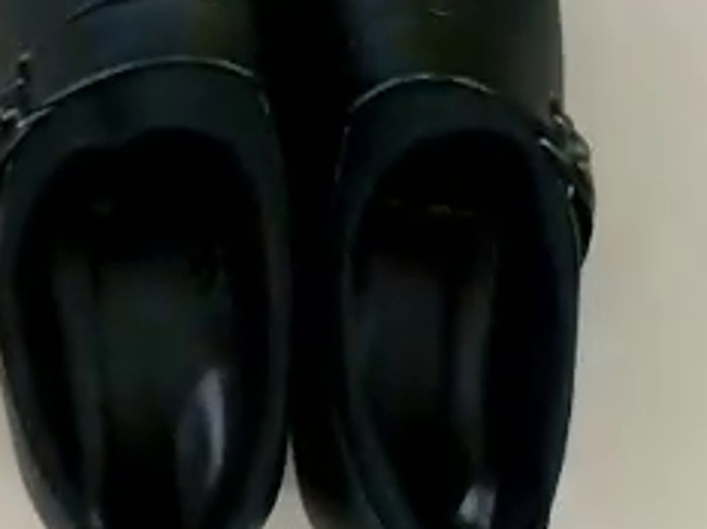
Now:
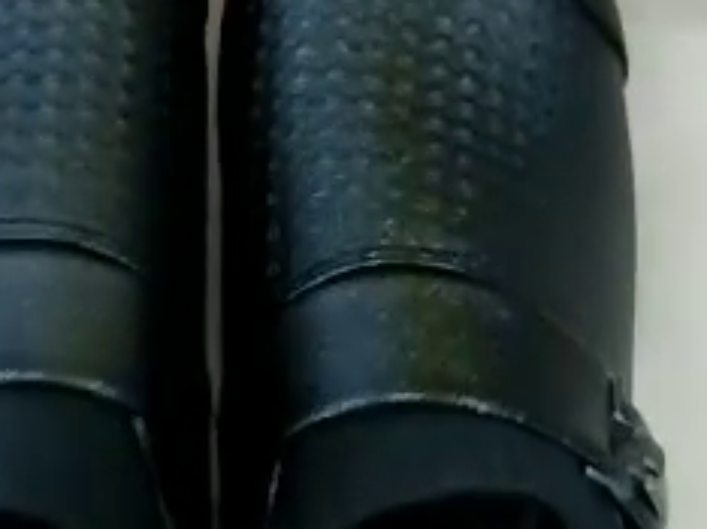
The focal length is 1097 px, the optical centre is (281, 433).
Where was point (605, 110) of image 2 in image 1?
out of view
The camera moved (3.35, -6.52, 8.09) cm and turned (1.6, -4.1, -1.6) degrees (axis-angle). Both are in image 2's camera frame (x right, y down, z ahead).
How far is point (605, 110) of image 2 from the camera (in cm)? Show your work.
Same point in image 1: out of view, so can't triangulate
Depth ≈ 19.9 cm
